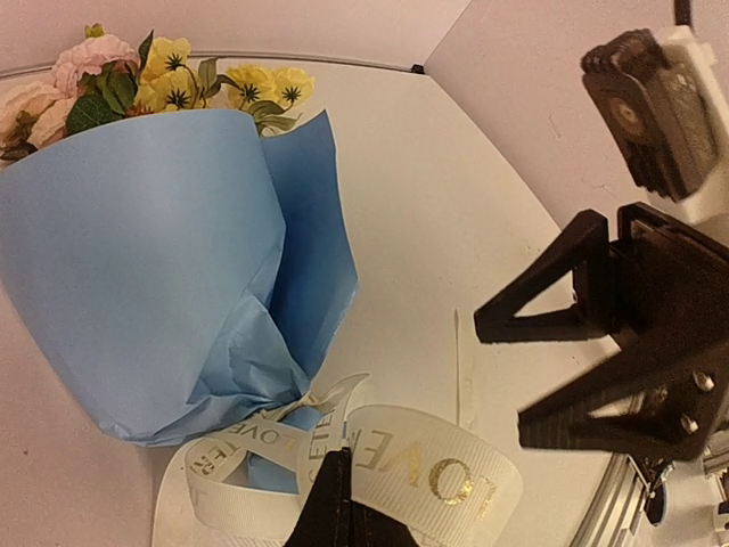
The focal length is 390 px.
- Distance (the surface at <201, 430>, the surface at <362, 155>) (mm): 366
- camera depth of the surface at <90, 156> (mm): 119
- shallower of the surface at <496, 154> and the surface at <155, 106>: surface at <155, 106>
- camera depth of the surface at <437, 250> (mm): 423
- Distance (the surface at <496, 154>, the surface at <414, 316>) (mm): 449
- the surface at <362, 155> depth (mm): 455
- the surface at <201, 430> z distance from camera (mm): 171
